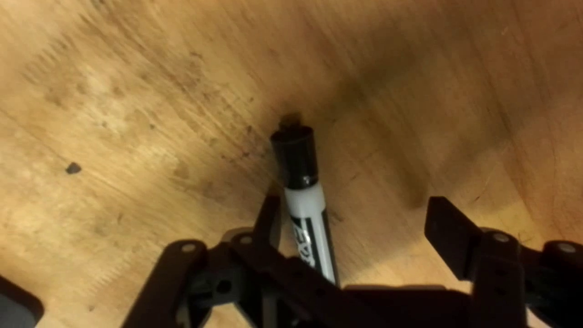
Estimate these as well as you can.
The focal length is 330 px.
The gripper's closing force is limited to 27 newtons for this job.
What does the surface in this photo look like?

Worn, light brown wood

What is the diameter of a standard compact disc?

12 centimetres

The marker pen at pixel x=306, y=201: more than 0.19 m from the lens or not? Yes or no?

no

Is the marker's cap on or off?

On

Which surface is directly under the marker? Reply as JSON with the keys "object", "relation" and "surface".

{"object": "marker", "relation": "on", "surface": "wooden tabletop"}

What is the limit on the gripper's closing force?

The gripper's closing force is limited to 27 newtons.

